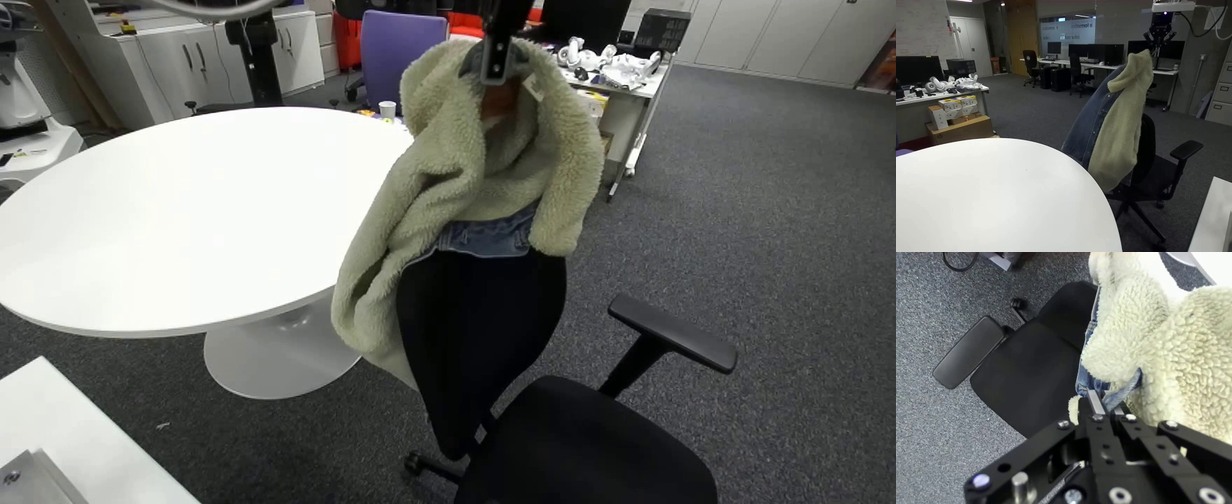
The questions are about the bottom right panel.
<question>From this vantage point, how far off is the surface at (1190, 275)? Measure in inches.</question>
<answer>Roughly 50.9 in from the viewpoint.</answer>
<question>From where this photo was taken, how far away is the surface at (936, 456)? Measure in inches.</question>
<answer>I'd estimate 63.1 in.</answer>
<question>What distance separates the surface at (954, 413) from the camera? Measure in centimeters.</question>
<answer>About 150.2 cm from the camera.</answer>
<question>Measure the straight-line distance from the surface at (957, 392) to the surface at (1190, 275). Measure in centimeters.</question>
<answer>147.6 cm or so.</answer>
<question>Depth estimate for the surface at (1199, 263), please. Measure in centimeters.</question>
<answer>60.7 cm from the camera.</answer>
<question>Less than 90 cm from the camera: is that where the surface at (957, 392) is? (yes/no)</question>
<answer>no</answer>
